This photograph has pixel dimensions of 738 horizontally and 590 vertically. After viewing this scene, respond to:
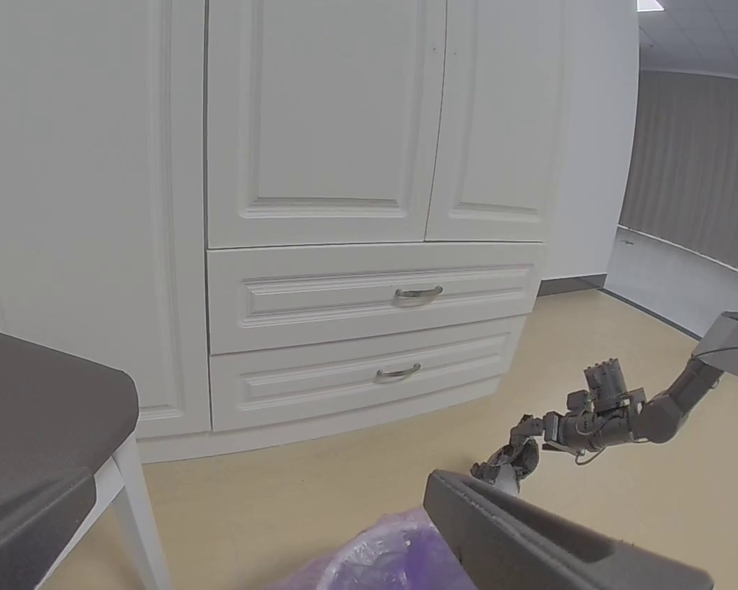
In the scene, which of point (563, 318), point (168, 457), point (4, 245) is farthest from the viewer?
point (563, 318)

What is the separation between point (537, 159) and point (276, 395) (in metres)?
0.744

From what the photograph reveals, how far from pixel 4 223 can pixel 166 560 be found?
22.75 inches

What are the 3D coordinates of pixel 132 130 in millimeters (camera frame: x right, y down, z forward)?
(-295, -223, 383)

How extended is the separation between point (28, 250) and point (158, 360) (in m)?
0.270

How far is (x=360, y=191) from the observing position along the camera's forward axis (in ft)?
1.955

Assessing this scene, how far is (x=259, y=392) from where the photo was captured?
25.52 inches

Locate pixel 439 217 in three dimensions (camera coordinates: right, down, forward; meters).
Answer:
(0.134, -0.144, 0.699)

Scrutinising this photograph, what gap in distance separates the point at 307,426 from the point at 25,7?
2.874ft

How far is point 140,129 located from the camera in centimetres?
38.8

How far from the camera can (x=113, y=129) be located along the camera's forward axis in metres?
0.369

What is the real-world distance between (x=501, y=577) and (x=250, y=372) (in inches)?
23.98

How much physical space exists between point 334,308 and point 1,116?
0.598m

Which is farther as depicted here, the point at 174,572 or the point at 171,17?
the point at 174,572

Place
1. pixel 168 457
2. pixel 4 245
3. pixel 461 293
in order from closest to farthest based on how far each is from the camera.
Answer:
1. pixel 4 245
2. pixel 168 457
3. pixel 461 293

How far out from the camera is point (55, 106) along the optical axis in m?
0.315

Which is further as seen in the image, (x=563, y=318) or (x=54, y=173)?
(x=563, y=318)

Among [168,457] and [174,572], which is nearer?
[174,572]

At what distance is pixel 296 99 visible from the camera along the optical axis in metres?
0.486

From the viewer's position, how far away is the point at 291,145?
0.507 meters

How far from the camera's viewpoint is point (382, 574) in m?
0.338

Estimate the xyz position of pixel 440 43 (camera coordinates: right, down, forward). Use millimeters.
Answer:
(145, -423, 570)

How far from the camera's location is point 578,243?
205.6 centimetres
